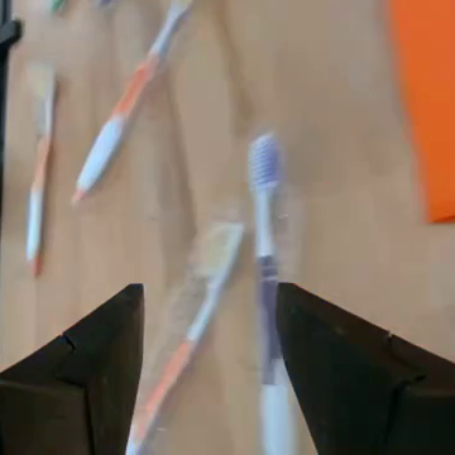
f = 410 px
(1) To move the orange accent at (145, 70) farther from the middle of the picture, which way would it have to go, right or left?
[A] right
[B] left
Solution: B
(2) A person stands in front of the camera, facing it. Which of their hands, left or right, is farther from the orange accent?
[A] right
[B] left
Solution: B
